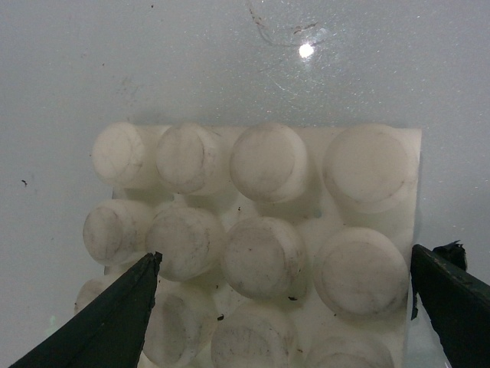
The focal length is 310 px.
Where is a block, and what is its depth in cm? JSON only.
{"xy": [279, 225], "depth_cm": 9.6}
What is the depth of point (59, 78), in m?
0.178
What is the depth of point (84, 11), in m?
0.175
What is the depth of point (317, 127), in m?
0.106
